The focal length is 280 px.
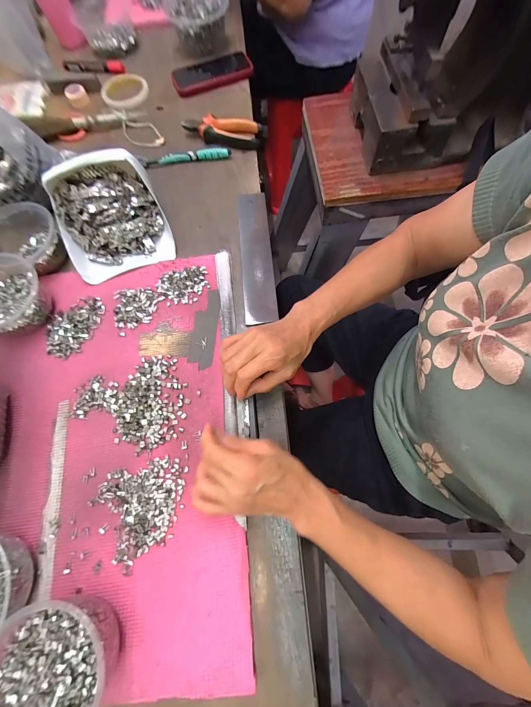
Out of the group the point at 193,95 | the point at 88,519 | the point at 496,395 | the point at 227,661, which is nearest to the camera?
the point at 496,395

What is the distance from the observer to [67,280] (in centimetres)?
44.4

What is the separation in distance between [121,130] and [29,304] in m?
0.418

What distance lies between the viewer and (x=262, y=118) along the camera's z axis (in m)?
1.521

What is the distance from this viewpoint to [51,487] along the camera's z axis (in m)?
0.350

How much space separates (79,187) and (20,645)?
1.808 feet

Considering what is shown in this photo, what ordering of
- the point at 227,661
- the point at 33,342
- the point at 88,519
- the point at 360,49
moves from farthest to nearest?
the point at 360,49, the point at 33,342, the point at 88,519, the point at 227,661

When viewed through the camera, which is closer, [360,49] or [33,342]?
[33,342]

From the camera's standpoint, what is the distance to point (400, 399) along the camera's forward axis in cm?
40.2

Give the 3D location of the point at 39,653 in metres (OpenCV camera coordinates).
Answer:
(-0.202, 0.270, 0.253)

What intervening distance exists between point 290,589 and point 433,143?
0.719 meters

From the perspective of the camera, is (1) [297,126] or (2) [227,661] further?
(1) [297,126]

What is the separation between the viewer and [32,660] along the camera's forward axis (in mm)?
251

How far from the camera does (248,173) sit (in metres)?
0.514

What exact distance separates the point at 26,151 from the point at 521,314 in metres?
0.691

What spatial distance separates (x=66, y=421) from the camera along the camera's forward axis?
374 millimetres

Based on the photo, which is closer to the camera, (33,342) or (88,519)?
(88,519)

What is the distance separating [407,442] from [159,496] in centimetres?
34.0

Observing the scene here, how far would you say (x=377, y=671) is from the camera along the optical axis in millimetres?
783

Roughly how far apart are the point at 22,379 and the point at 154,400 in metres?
0.199

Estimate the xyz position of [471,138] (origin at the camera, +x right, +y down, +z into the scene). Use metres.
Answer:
(0.382, -0.396, 0.500)

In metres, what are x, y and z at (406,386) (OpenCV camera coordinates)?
(0.204, 0.048, 0.389)

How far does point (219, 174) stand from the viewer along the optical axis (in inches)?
20.19
